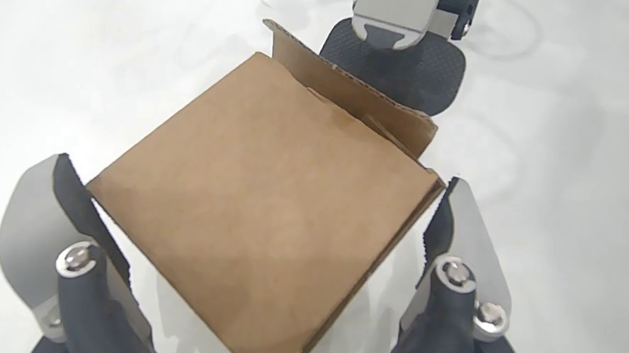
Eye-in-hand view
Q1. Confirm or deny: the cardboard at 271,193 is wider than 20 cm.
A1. no

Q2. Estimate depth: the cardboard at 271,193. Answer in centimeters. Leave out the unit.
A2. 10.5

